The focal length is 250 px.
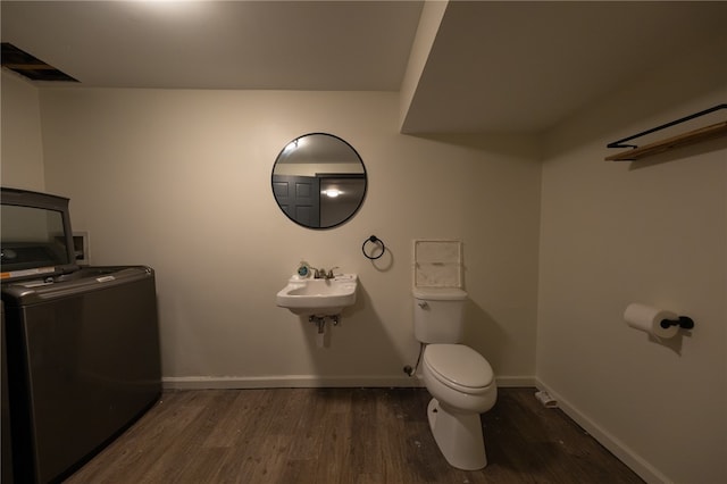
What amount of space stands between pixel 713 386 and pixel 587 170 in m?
1.09

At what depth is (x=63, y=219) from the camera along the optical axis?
149 centimetres

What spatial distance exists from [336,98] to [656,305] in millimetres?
2117

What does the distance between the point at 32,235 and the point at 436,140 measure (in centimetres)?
248

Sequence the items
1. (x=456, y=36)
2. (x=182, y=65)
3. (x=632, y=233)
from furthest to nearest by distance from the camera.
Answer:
1. (x=182, y=65)
2. (x=632, y=233)
3. (x=456, y=36)

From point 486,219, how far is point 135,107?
2.65 meters

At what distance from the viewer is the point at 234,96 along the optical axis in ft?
5.90

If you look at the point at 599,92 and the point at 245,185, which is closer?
the point at 599,92

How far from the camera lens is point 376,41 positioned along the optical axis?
135cm

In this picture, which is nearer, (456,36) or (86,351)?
(456,36)

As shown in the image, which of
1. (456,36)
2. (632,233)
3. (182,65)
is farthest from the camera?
(182,65)

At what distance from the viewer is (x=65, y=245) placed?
1.49 m

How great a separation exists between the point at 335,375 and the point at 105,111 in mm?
2518

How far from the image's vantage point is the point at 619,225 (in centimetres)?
128

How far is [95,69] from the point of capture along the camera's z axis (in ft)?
5.19

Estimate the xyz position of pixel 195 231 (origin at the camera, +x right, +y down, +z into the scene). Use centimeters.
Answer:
(-123, -8, 183)

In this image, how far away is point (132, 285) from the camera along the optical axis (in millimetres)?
1528

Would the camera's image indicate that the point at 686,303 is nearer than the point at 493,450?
Yes

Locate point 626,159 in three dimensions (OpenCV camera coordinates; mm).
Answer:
(1271, -398, 1208)

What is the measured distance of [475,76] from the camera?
116 centimetres

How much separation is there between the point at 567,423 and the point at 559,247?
1.08 m

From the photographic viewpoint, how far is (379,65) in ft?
5.03

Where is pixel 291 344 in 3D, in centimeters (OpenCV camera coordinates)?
(-54, 77, 188)
